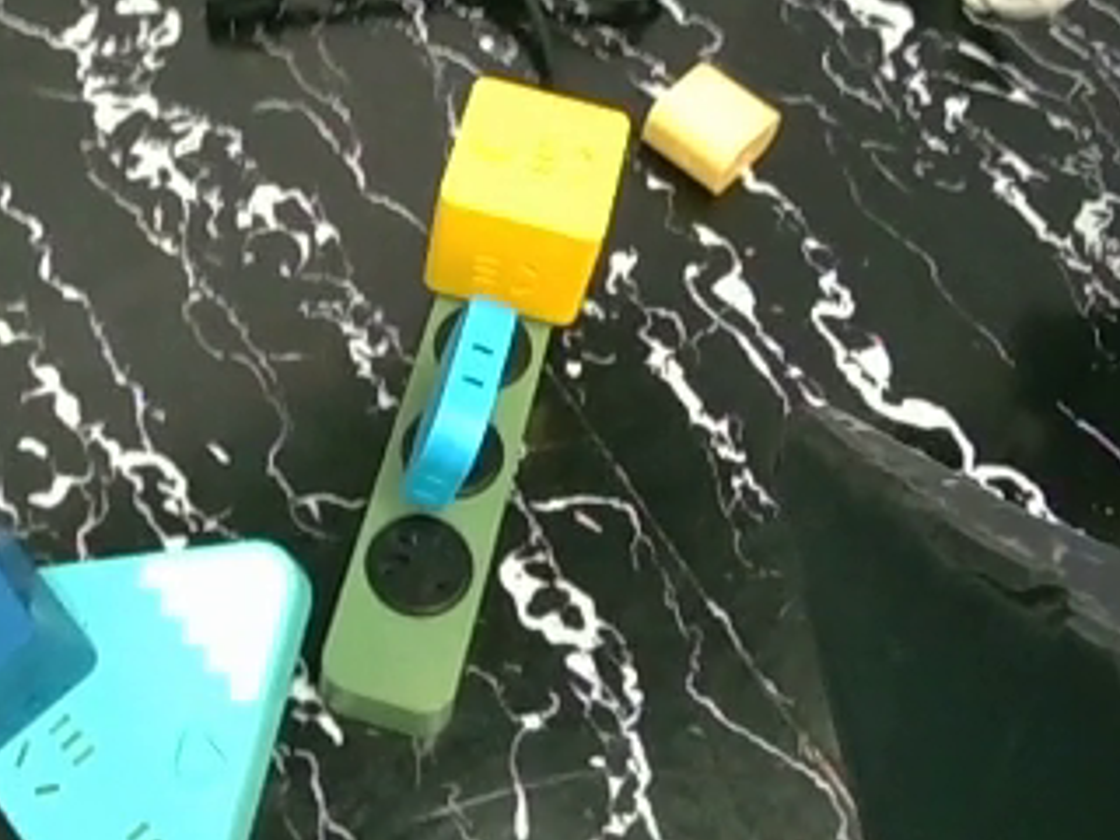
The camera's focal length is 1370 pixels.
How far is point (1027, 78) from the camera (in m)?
0.646
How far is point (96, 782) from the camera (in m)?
0.414
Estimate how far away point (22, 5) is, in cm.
63.3
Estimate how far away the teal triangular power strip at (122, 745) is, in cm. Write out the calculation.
True span ~ 7.3 cm
Opposite edges: (33, 721), (259, 783)
Span in pixels = sqrt((259 - 33)**2 + (783 - 721)**2) = 234 px
Depth = focal length * true span / span in pixels = 1370 * 7.3 / 234 = 42.7 cm
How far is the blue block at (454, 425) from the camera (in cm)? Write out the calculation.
True span ~ 7.0 cm
Opposite edges: (426, 504), (499, 304)
Span in pixels = sqrt((499 - 426)**2 + (504 - 304)**2) = 213 px
Depth = focal length * true span / span in pixels = 1370 * 7.0 / 213 = 45.0 cm
